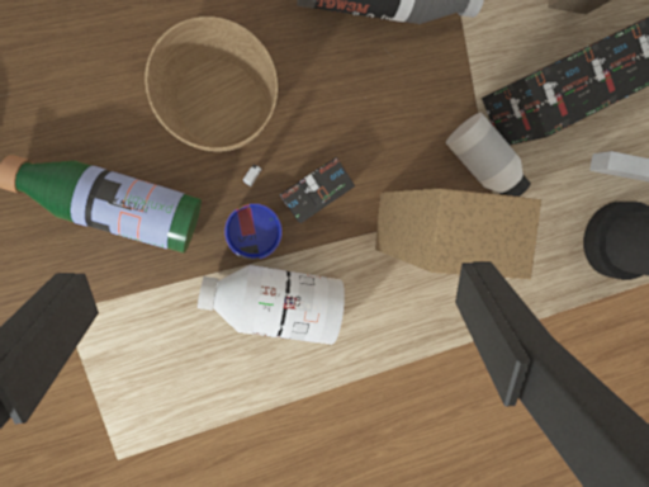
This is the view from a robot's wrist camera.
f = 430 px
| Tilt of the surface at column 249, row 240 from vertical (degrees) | 90 |
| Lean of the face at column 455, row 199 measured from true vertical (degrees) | 90 |
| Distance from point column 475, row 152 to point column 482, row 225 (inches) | 5 |
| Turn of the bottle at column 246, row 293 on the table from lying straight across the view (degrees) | 11 |
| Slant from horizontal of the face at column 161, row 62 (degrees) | 83 |
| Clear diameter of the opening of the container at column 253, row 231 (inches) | 2 |
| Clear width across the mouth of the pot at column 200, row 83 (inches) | 4 |
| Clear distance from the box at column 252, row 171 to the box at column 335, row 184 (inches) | 1 |
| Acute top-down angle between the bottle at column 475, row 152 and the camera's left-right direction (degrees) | 45 |
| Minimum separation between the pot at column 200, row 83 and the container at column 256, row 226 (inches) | 2 |
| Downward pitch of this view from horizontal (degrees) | 79 |
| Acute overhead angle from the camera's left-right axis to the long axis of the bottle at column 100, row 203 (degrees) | 18 |
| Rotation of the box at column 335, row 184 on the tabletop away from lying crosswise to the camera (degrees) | 34 |
